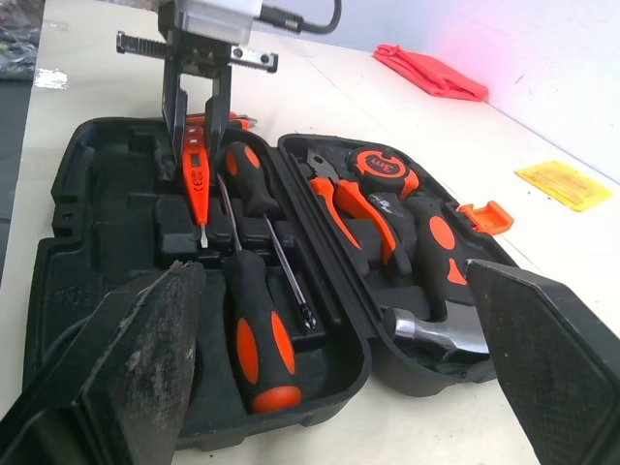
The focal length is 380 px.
**What depth would a depth sensor at the camera report for point (271, 451)? Reply in plain English.**
Looks like 0.169m.

**Checking: how far is point (328, 213) from my camera right now? Reply in plain English.**
0.272m from the camera.

**Find which of point (568, 85) and point (528, 314) lies farther from the camera. Reply in plain English.**
Point (568, 85) is the farther one.

